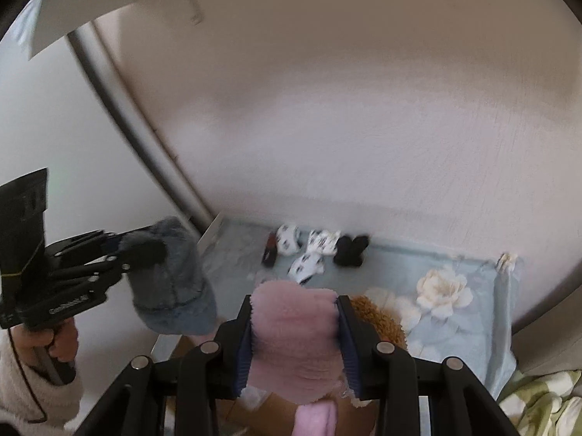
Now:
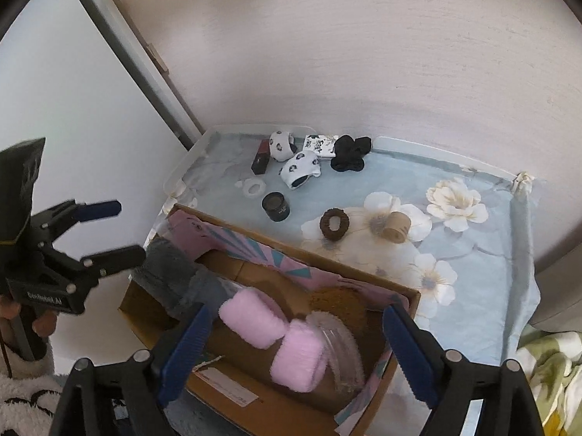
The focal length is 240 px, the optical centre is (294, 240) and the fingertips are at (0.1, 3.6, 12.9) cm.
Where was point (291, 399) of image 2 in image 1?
out of view
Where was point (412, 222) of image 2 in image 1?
[404, 314]
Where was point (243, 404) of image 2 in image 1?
out of view
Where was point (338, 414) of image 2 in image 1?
out of view
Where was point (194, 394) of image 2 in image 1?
out of view
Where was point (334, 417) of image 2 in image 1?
out of view
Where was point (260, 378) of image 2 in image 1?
out of view
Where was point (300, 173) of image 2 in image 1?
[306, 273]
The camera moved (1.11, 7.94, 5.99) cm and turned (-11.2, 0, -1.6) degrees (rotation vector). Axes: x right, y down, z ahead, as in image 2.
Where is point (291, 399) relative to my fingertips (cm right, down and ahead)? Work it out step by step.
Match in image 1: out of view, so can't triangulate
Depth ≈ 22.8 cm
Right of the camera ≈ -0.4 cm
Down from the camera ≈ 18.0 cm
Offset = (right, down, depth) − fingertips = (-0.4, 18.0, 22.8) − (0.1, 3.6, 12.9) = (-0.5, 14.4, 9.9) cm
Is that point where the fingertips would close? no
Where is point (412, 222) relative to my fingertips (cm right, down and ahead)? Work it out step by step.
Match in image 1: (404, 314)
Lens distortion: too large to triangulate
Depth ≈ 30.0 cm
Right of the camera ≈ 16.2 cm
Down from the camera ≈ -2.4 cm
Offset = (right, down, depth) − fingertips = (16.2, -2.4, 30.0) − (0.1, 3.6, 12.9) = (16.1, -6.0, 17.1) cm
Is that point where the fingertips would close? no
